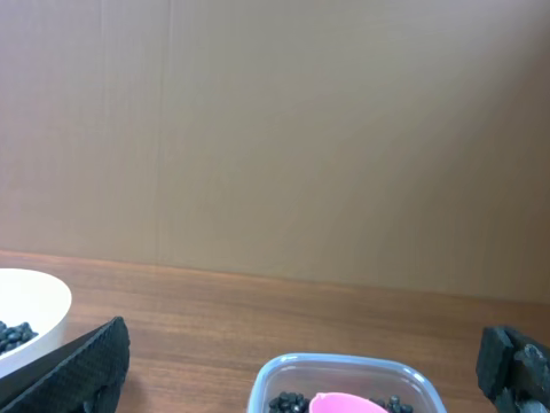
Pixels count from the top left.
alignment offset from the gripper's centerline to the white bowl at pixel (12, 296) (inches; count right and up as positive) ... -12.1, -6.7
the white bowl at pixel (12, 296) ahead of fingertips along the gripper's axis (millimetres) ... 230
